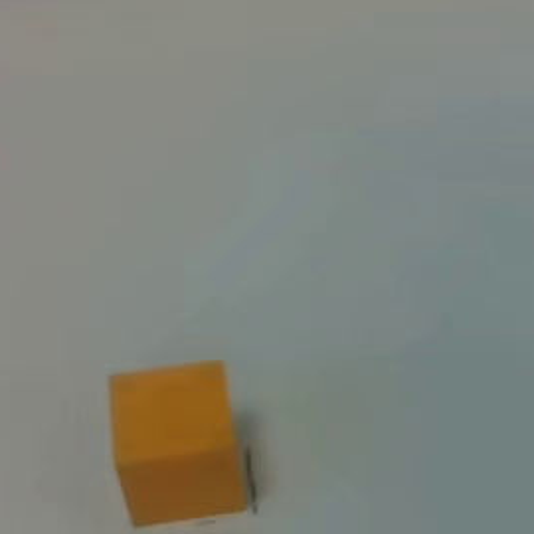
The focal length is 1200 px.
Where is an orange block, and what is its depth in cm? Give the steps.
Position in the image: (175, 453)
Endpoints: (161, 369), (187, 519)
Size in pixels = sqrt((187 - 161)^2 + (519 - 369)^2) = 152 px
Physical size: about 5.5 cm
Distance = focal length * physical size / size in pixels = 1200 * 5.5 / 152 = 43.4 cm
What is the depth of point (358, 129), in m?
0.59
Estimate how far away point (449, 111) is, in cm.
60.7
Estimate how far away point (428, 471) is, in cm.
46.0
